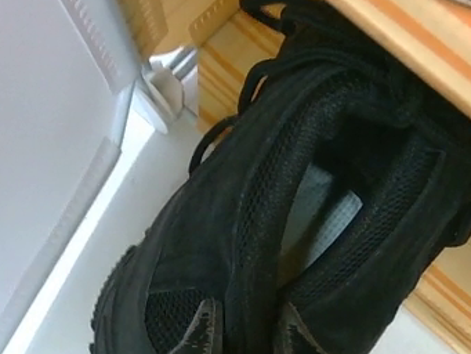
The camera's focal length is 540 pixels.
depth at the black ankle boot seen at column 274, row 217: 13.2 cm
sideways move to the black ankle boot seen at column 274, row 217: Right 0.6 cm
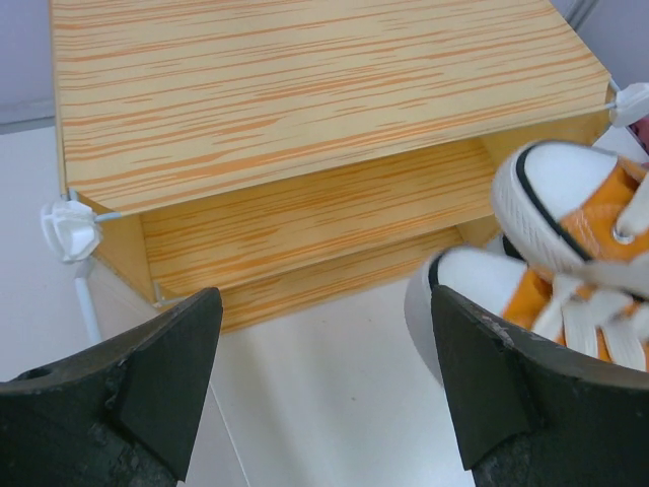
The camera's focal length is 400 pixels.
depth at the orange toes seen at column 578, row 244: 19.4 cm
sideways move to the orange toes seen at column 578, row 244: Right 12.5 cm
